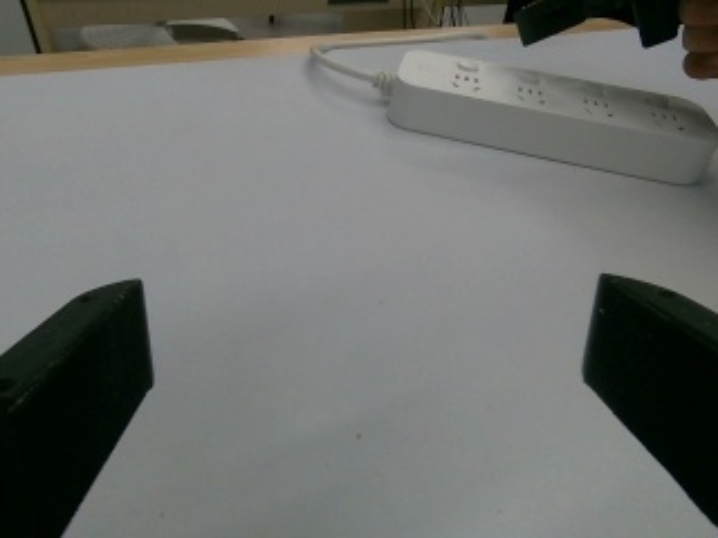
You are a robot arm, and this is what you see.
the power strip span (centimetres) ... 19.6
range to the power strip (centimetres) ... 29.3
